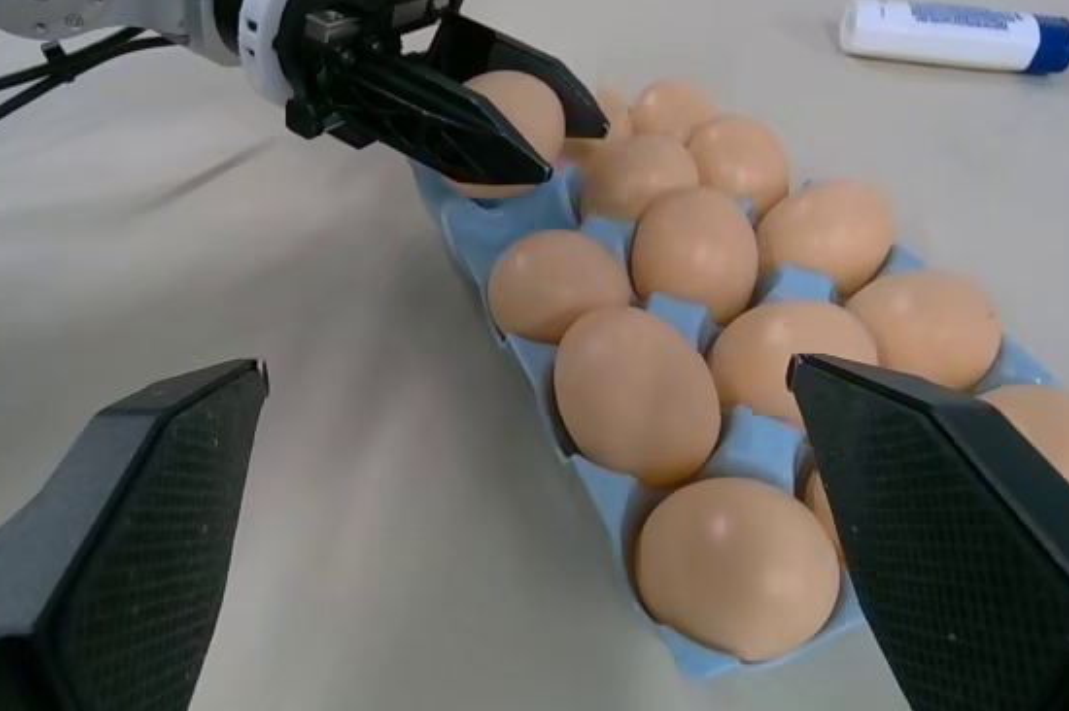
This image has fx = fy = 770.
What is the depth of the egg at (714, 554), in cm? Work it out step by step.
Physical span ≈ 4.5 cm
Edges: (646, 520), (830, 612)
Span in pixels = √((830 - 646)² + (612 - 520)²) = 206 px
Depth = focal length · physical span / span in pixels = 770 · 4.5 / 206 = 16.8 cm
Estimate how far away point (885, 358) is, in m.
0.228
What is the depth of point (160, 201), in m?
0.349
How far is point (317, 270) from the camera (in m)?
0.309
